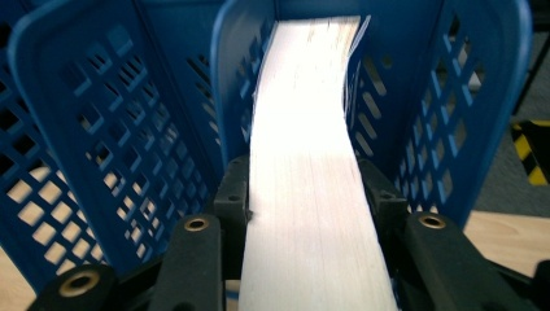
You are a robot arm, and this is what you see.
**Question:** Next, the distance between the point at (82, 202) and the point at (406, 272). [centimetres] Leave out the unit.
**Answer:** 14.2

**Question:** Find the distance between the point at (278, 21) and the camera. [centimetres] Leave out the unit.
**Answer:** 14.7

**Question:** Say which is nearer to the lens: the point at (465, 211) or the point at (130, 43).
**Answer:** point at (465, 211)

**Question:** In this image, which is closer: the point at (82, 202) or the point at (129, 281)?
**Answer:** point at (129, 281)

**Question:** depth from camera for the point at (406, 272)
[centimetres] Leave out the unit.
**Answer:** 7.0

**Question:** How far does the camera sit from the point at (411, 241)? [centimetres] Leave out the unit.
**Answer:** 6.7

